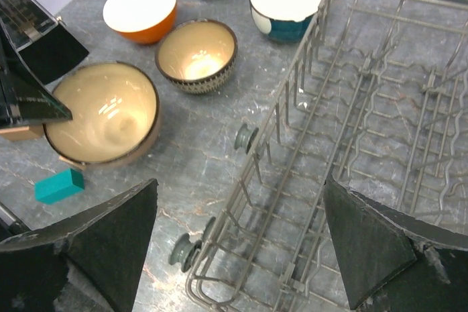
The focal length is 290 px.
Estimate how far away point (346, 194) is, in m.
0.12
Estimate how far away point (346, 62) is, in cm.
40.0
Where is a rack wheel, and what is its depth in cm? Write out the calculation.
Location: (186, 248)
Edges: (173, 246), (193, 257)
Apparent size = sqrt((193 - 173)^2 + (257 - 246)^2) = 23 px
Actual size: about 1.9 cm
Distance from the camera = focal length * actual size / apparent size = 290 * 1.9 / 23 = 24.0 cm
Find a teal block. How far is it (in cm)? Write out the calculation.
Location: (55, 188)
Edges: (54, 175), (63, 198)
Apparent size = sqrt((63 - 54)^2 + (198 - 175)^2) = 25 px
Actual size: about 3.2 cm
Distance from the camera = focal length * actual size / apparent size = 290 * 3.2 / 25 = 37.1 cm
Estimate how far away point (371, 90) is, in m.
0.39
